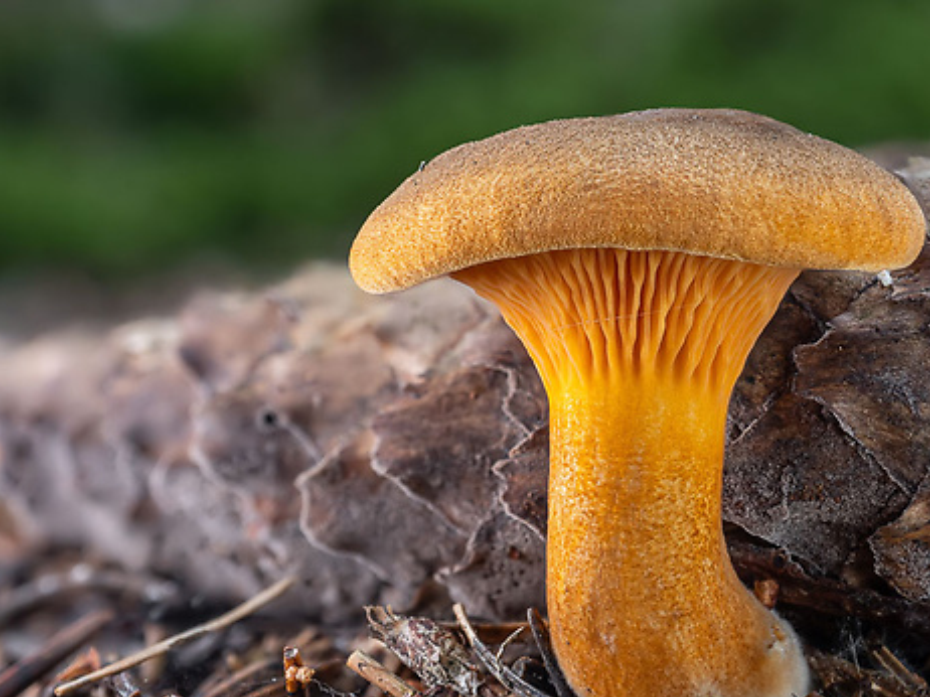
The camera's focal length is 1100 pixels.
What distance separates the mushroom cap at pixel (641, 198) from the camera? 0.063 metres
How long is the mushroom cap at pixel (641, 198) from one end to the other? 0.031 metres
